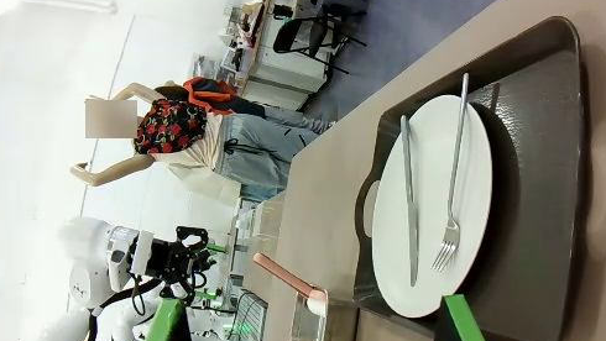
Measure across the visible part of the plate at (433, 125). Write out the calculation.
Actual size ≈ 25.3 cm
Edges: (412, 316), (452, 95)
Apparent size = √((452 − 412)² + (316 − 95)²) = 225 px
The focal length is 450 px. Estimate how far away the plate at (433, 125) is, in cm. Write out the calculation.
Distance from the camera = focal length × actual size ÷ apparent size = 450 × 25.3 ÷ 225 = 50.6 cm
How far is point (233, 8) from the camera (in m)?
3.932
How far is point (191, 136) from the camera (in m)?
1.894
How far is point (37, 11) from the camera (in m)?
3.663
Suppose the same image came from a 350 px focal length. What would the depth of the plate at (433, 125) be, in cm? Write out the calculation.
Distance from the camera = focal length × actual size ÷ apparent size = 350 × 25.3 ÷ 225 = 39.4 cm
